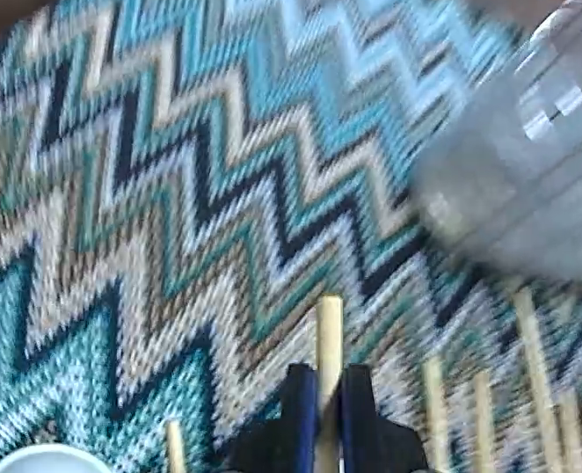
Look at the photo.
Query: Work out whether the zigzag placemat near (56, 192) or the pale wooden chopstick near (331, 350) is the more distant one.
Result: The zigzag placemat.
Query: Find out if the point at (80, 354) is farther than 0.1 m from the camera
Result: Yes.
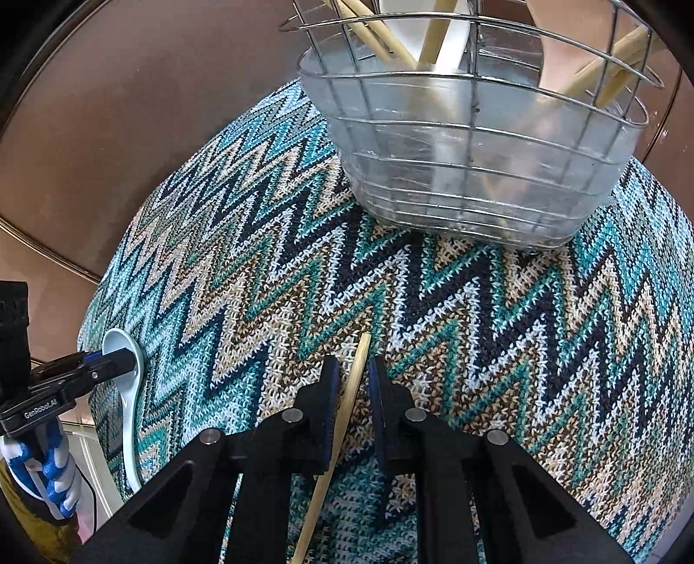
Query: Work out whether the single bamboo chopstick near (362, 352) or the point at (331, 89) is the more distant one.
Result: The single bamboo chopstick near (362, 352).
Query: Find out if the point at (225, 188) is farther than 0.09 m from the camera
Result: Yes.
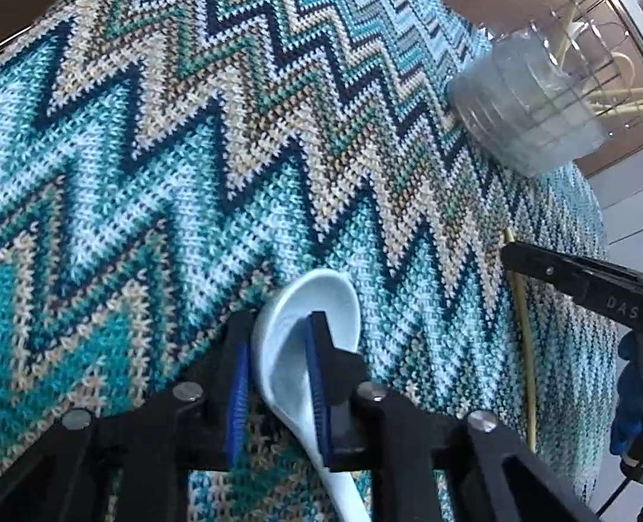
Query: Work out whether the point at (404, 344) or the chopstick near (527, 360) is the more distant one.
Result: The chopstick near (527, 360).
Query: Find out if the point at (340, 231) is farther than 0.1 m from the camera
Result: Yes.
